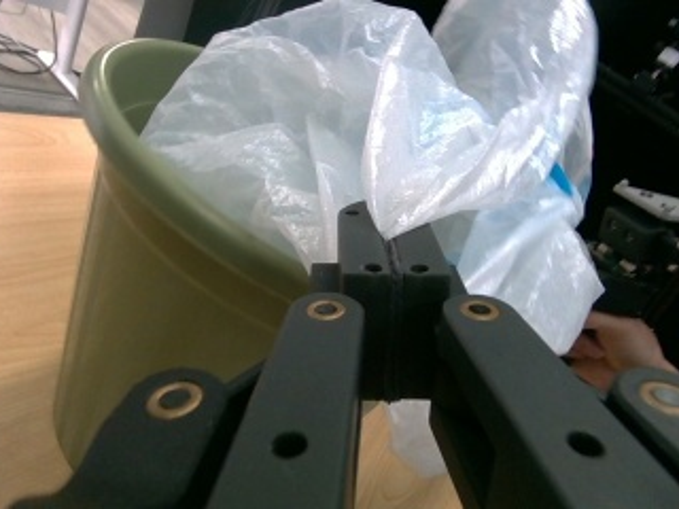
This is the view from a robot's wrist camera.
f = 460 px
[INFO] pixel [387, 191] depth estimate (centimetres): 11.4
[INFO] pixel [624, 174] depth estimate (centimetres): 108.8
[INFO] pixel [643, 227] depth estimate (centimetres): 32.5
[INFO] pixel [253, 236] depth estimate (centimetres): 13.1
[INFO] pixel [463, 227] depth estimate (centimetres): 13.3
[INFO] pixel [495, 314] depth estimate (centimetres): 7.6
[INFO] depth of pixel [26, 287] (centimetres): 31.9
